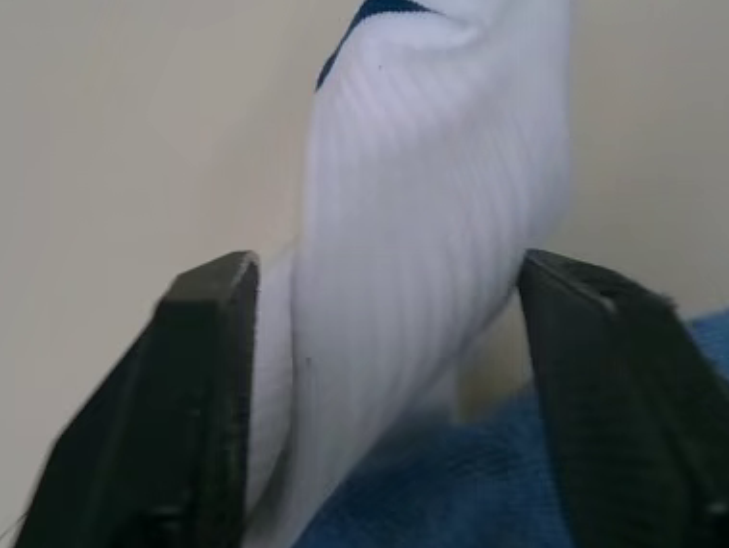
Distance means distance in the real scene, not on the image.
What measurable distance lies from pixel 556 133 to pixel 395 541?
6.4cm

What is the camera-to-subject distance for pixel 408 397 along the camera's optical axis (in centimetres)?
9.9

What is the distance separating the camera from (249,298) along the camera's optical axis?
0.278 ft

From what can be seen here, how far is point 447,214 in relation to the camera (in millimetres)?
99

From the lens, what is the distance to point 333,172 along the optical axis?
0.348 ft

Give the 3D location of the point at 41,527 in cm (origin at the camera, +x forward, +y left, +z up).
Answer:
(6.0, 2.5, -2.0)

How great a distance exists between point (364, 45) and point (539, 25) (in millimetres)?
30

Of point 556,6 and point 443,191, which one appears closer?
point 443,191

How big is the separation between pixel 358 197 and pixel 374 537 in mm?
45

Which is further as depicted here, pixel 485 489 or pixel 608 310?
pixel 485 489

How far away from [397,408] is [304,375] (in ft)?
0.042

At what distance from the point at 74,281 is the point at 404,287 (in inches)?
3.62

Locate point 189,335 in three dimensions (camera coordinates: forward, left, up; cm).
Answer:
(7.3, 1.7, -0.6)

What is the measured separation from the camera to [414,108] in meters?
0.109

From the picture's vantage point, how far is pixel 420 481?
106 millimetres

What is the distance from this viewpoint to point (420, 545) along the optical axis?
4.09 inches

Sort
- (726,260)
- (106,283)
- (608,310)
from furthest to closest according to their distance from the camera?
1. (106,283)
2. (726,260)
3. (608,310)

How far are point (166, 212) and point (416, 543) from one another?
0.293 feet

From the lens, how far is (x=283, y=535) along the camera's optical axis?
102mm

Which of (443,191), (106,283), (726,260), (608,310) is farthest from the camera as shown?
(106,283)

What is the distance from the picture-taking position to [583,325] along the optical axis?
8.2cm

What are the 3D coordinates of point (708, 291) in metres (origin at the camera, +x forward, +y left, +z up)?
(0.122, -0.054, -0.002)

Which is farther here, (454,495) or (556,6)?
(556,6)
